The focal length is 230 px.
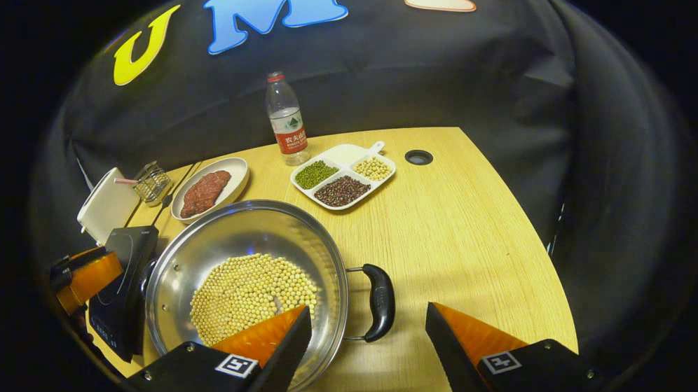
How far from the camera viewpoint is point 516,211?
27.2cm

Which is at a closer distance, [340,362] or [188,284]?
[340,362]

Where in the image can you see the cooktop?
(118, 289)

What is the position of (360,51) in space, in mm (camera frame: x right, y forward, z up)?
(18, 402, 365)

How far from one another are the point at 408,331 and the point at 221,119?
656 millimetres

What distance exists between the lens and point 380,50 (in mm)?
397

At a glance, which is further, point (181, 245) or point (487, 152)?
point (487, 152)

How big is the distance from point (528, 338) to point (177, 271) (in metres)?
0.45

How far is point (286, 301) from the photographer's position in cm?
23.1

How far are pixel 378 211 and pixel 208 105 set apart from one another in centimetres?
54.8

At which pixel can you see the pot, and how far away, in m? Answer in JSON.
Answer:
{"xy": [245, 234], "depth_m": 0.287}

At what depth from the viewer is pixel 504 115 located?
433mm

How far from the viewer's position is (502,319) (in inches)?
6.34

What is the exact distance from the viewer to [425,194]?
0.33 meters

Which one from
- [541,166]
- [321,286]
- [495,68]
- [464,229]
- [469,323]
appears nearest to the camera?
[469,323]

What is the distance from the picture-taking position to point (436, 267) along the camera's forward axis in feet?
0.76

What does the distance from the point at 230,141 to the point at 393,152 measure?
17.70 inches

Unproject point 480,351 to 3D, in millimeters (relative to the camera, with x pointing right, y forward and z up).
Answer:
(59, 65, -78)

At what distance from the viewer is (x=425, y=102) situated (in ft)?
1.54
